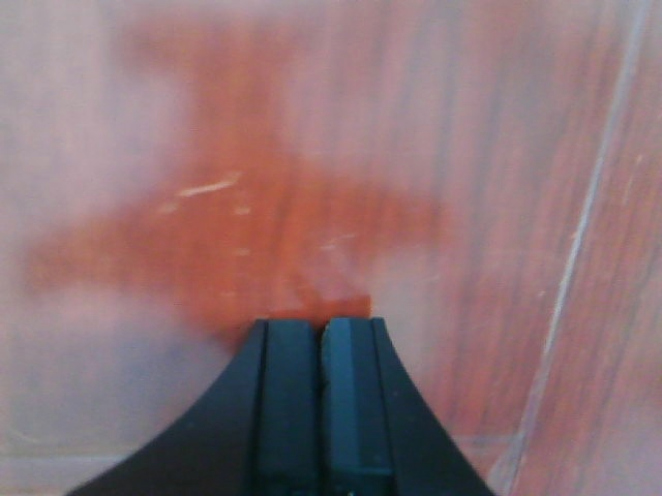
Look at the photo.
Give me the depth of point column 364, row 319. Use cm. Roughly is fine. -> 11 centimetres
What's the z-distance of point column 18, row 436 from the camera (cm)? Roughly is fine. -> 12 centimetres
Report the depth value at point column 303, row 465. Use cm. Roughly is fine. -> 8 centimetres
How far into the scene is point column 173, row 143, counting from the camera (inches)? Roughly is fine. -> 4 inches
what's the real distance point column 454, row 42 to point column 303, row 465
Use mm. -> 84 millimetres
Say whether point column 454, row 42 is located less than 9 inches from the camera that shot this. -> Yep
